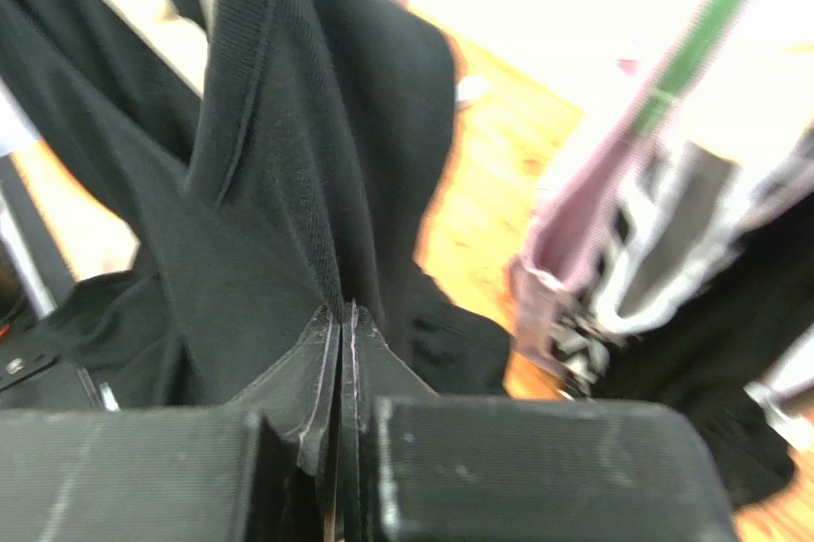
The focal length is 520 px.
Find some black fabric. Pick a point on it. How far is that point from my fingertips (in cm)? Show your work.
Where the fingertips would meet: pixel (337, 318), depth ≈ 14.9 cm
Black fabric: pixel (685, 367), depth ≈ 32.3 cm
Ahead = object depth - fingertip depth = 32.3 - 14.9 = 17.4 cm
Right of the fingertips ≈ 21.7 cm
Down from the fingertips ≈ 5.1 cm
Distance = sqrt(ahead^2 + right^2 + down^2) = sqrt(17.4^2 + 21.7^2 + 5.1^2) = 28.3 cm
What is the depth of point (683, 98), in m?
0.180
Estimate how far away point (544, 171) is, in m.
0.680
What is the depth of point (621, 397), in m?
0.386
